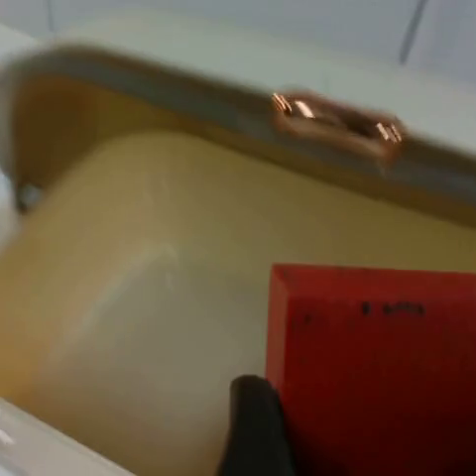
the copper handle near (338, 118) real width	1.6 centimetres
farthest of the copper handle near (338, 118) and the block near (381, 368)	the copper handle
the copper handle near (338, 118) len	5.1 centimetres
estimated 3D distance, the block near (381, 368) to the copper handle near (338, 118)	14.2 centimetres
